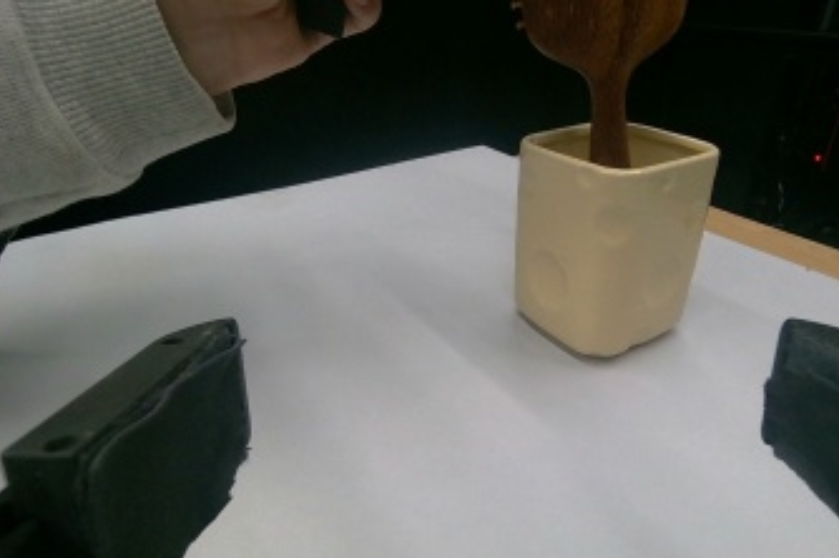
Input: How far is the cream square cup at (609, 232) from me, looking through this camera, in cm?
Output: 25.9
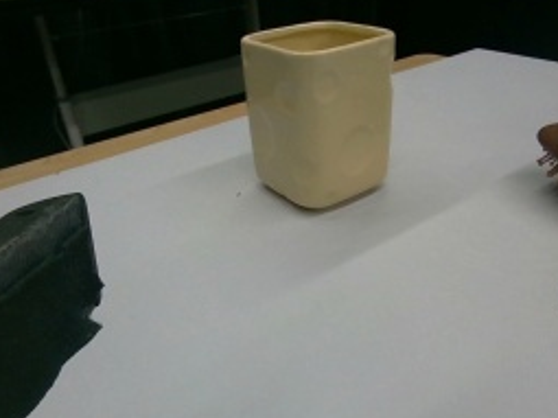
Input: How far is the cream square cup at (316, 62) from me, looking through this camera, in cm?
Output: 27.4
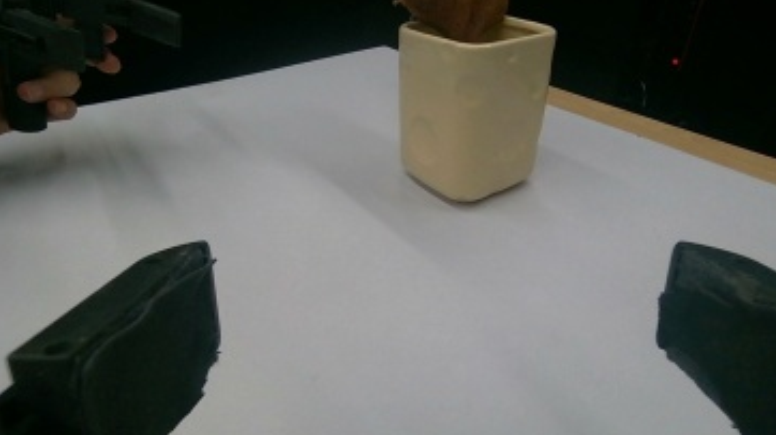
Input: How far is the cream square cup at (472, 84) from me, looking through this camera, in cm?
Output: 27.4
